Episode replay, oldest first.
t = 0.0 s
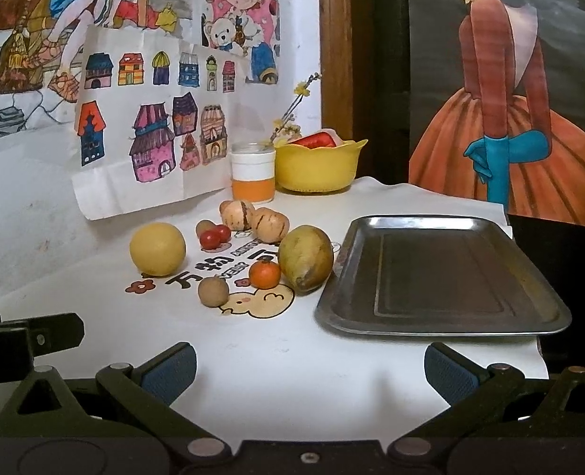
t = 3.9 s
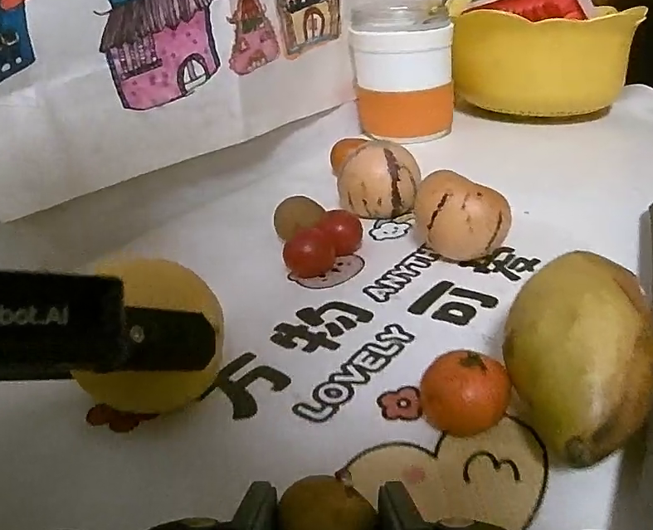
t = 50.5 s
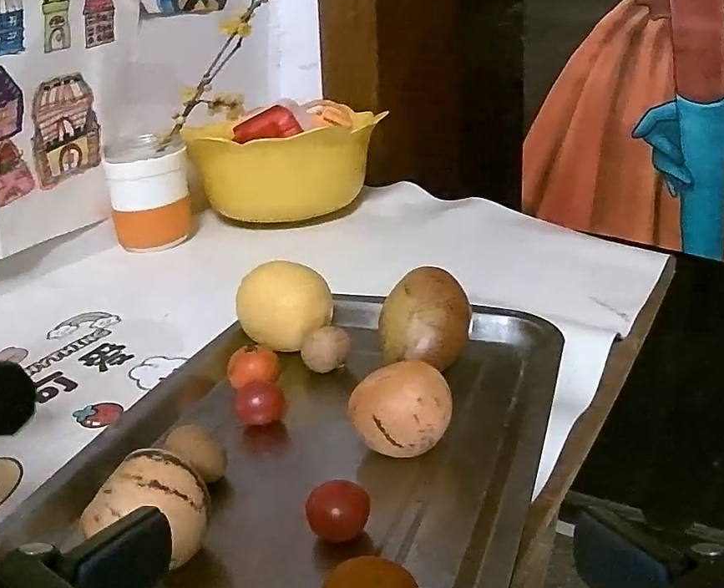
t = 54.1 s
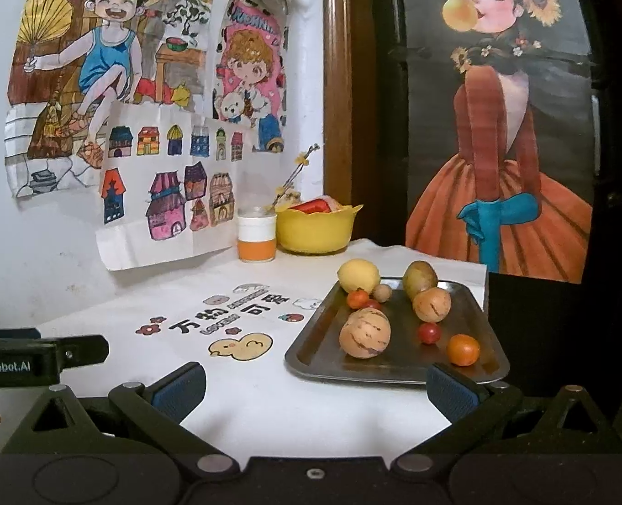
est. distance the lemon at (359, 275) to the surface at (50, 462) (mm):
455
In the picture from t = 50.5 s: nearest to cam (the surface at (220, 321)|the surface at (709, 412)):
surface at (220, 321)
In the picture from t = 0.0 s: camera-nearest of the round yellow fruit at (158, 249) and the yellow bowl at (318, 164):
round yellow fruit
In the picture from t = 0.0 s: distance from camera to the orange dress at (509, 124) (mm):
801
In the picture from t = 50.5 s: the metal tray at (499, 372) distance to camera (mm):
342
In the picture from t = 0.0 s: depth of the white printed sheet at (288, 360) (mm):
224
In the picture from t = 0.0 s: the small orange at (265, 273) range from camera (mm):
317
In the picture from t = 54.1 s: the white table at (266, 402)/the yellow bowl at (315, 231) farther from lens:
yellow bowl
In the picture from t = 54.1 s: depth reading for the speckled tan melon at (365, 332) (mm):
298
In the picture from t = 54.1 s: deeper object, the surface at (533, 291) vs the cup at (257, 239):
surface at (533, 291)
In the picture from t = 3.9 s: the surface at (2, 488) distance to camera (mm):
191
